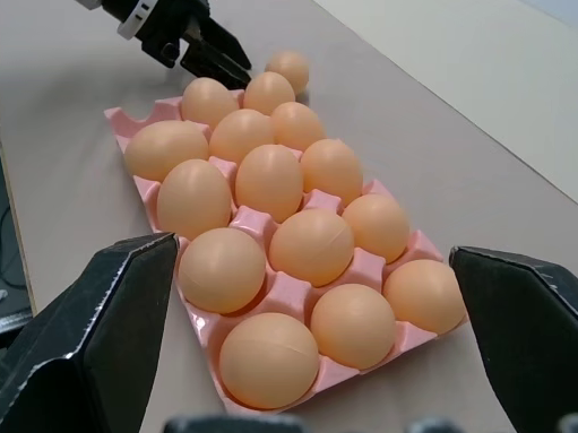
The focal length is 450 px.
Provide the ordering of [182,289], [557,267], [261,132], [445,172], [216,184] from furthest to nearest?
[445,172]
[261,132]
[216,184]
[182,289]
[557,267]

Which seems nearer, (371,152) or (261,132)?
(261,132)

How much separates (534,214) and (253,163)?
224 mm

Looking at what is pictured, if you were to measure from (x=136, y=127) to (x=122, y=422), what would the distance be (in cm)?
28.0

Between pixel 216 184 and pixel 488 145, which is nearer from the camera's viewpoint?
pixel 216 184

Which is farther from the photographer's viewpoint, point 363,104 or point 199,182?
point 363,104

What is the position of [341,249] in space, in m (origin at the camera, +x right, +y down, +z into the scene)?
(0.026, 0.016, 0.225)

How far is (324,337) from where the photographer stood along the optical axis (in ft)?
0.654

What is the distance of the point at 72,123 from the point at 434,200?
0.922 feet

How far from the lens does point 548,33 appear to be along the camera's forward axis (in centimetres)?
65.2

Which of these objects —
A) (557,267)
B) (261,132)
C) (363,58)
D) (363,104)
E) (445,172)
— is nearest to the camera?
(557,267)

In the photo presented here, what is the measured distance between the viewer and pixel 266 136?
28.9 cm

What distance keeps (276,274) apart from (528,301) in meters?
0.153

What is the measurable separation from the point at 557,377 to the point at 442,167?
0.317 metres

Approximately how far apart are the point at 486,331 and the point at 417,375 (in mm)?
154

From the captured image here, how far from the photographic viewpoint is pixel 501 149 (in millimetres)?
399

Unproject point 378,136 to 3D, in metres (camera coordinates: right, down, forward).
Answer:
(0.077, -0.069, 0.387)

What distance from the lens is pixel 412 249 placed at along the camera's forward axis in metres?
0.253

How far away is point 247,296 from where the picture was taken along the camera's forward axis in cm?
20.6

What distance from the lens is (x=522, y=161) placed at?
0.392m

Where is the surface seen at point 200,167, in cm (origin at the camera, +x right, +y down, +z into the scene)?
(-4.8, -2.7, 24.4)

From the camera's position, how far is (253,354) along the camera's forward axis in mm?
181

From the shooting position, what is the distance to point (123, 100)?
37.5 cm
